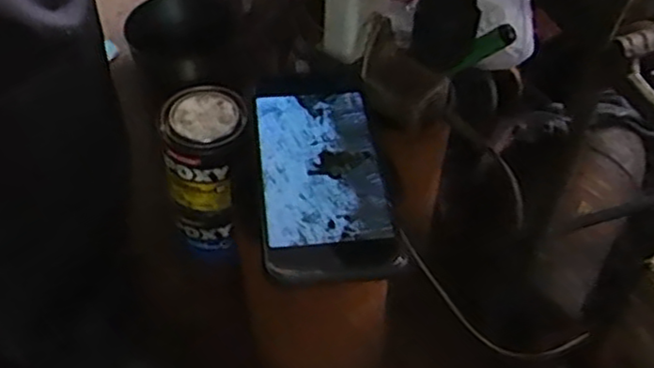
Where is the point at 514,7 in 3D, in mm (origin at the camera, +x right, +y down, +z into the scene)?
(154, -146, 577)

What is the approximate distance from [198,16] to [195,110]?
0.317 ft

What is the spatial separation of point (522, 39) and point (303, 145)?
0.264 meters

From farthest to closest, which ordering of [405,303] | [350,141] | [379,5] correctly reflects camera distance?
[405,303], [379,5], [350,141]

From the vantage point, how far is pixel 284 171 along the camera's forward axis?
41.8 cm

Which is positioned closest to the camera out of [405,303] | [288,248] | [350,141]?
[288,248]

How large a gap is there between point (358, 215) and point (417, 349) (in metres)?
0.190

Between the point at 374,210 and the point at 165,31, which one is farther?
the point at 165,31

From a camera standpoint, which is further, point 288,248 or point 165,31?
point 165,31

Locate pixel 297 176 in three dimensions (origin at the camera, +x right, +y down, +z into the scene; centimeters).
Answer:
(-1.8, -0.4, 41.5)

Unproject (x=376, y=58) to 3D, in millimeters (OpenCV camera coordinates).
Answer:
(36, -91, 510)

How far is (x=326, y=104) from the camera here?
0.457 meters

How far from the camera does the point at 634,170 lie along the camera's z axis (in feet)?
1.826

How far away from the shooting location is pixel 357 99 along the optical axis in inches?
18.13

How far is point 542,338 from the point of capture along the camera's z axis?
1.800ft

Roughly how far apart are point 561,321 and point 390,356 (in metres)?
0.133

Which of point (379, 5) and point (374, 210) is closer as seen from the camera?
point (374, 210)

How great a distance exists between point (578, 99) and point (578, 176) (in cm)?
6.3

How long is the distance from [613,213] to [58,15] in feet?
1.242

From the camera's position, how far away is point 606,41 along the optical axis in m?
0.342

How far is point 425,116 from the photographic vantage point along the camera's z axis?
497mm

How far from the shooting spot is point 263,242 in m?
0.385

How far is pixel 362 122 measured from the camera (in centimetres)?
44.7
